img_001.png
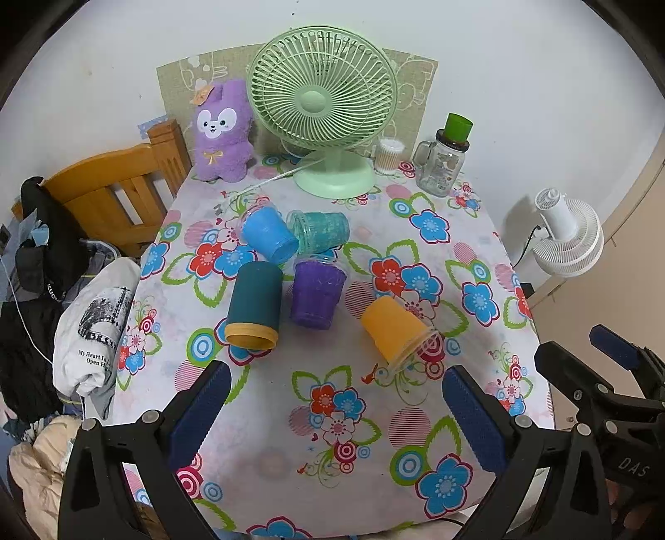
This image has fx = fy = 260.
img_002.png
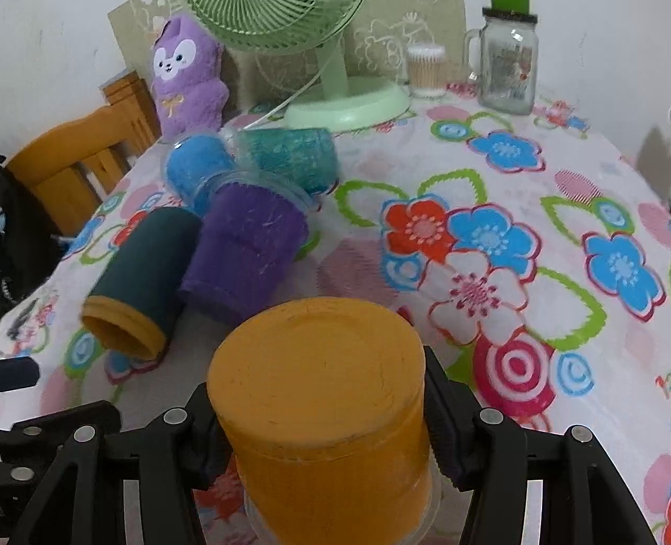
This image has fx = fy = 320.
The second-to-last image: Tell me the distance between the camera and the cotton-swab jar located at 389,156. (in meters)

about 0.491 metres

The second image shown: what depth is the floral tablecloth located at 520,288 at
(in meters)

about 0.181 metres

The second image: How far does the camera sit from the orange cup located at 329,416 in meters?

about 0.066 metres

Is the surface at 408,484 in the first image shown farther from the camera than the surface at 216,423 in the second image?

yes

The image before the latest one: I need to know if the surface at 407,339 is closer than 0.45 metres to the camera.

yes

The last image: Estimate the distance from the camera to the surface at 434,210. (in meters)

about 0.241 metres

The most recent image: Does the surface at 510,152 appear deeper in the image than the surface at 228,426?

yes

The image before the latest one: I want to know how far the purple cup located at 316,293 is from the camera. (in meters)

about 0.305 metres

